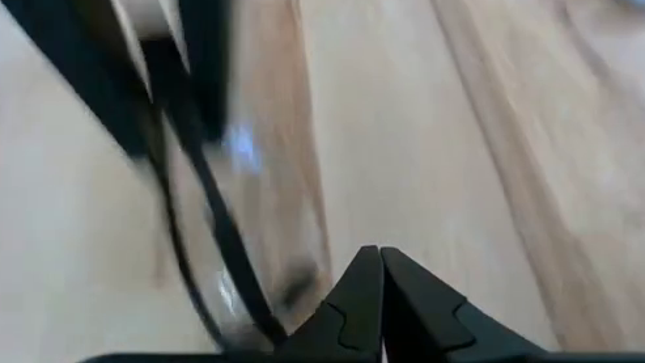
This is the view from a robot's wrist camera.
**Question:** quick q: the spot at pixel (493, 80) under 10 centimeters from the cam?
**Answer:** No.

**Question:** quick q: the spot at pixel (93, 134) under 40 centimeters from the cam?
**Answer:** Yes.

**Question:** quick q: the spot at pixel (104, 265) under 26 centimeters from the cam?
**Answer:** Yes.

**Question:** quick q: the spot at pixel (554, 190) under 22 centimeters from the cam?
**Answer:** Yes.

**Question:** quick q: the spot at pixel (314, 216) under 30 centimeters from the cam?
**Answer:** Yes.

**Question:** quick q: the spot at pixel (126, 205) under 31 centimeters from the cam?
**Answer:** Yes.

